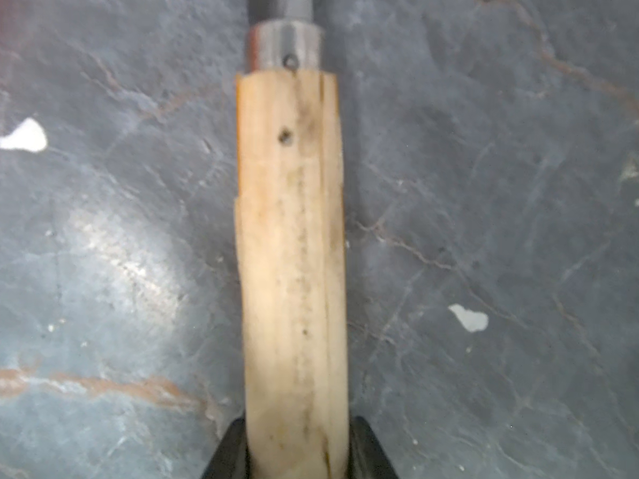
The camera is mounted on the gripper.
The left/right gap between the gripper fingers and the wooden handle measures 3 millimeters left.
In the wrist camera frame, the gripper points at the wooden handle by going up.
